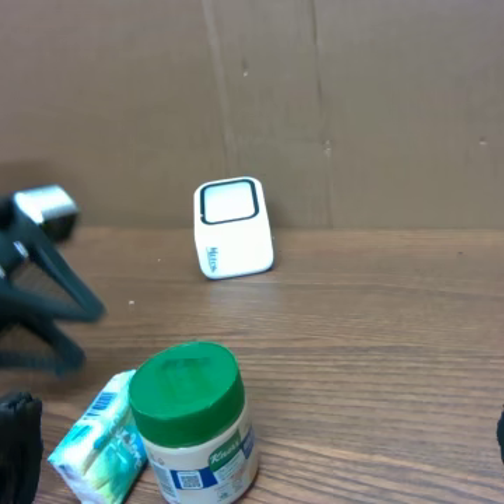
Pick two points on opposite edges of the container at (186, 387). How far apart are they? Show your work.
Physical size ≈ 6.1 cm
Edge pixels: (142, 439), (248, 413)
Apparent size = sqrt((248 - 142)^2 + (439 - 413)^2) = 109 px
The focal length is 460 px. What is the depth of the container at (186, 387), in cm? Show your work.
Depth = focal length * physical size / apparent size = 460 * 6.1 / 109 = 25.7 cm
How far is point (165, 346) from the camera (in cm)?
44.2
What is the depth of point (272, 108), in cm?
61.0
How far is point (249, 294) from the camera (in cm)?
51.3
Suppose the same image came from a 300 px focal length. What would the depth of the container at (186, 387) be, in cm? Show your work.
Depth = focal length * physical size / apparent size = 300 * 6.1 / 109 = 16.8 cm
